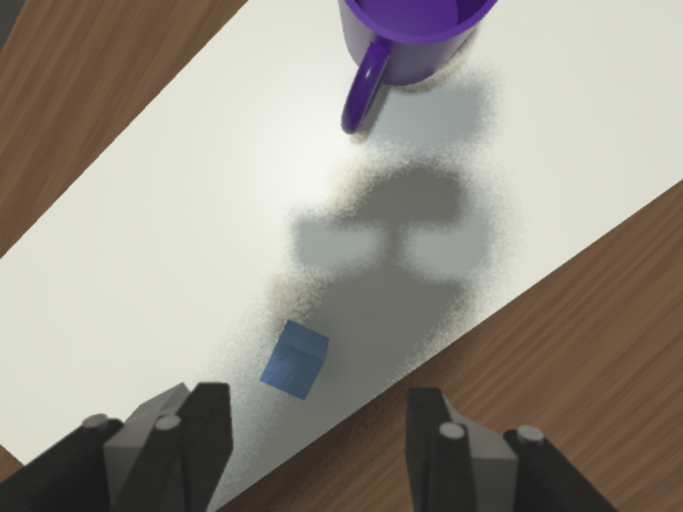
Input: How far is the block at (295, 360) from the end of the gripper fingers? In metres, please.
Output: 0.158 m
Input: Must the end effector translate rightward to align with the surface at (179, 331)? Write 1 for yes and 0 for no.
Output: 0
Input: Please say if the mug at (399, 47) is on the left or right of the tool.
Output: Right
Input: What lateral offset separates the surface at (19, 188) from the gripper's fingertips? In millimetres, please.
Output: Left: 221 mm
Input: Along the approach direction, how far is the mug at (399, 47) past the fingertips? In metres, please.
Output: 0.085 m
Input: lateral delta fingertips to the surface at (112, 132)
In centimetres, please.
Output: Left: 15.0 cm
